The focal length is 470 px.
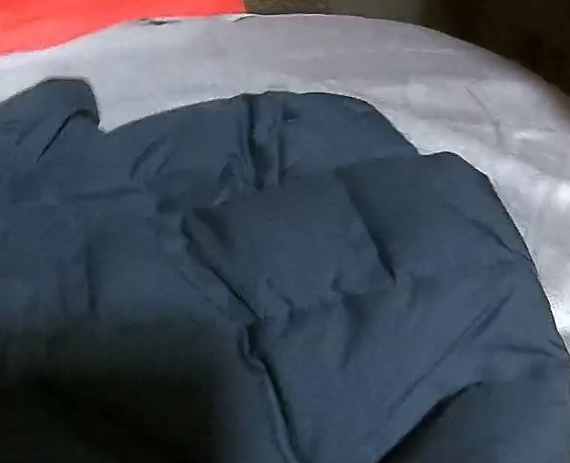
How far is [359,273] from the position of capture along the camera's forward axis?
0.139 m

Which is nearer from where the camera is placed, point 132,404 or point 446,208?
point 132,404

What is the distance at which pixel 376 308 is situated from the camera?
0.426 ft

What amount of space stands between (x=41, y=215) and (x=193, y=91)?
16.9 cm

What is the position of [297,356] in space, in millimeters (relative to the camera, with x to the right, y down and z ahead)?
(4, 33, 122)

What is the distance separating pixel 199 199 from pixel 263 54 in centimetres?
26.4

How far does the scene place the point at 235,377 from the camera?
0.119 metres

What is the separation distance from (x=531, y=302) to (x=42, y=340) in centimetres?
15.4

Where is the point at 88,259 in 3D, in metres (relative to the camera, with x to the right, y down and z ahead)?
(-0.068, 0.008, 0.153)

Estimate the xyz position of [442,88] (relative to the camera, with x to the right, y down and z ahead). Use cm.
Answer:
(12.8, -11.9, 34.8)

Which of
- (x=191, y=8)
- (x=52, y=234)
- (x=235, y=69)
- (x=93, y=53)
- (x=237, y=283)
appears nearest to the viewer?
(x=237, y=283)

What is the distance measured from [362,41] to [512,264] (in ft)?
1.196

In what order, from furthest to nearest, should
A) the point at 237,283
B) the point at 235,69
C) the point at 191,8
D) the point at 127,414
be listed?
the point at 191,8
the point at 235,69
the point at 237,283
the point at 127,414

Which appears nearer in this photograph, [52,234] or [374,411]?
[374,411]

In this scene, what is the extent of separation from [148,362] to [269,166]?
0.326ft

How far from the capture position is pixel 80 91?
0.818 feet

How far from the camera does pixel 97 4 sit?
53.3 cm

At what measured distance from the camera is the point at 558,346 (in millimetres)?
125

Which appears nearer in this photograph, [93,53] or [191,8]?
[93,53]

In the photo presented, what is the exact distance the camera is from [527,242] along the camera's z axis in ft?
0.690

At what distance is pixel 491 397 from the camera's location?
11.3 centimetres

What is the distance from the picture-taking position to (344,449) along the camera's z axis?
0.109 metres
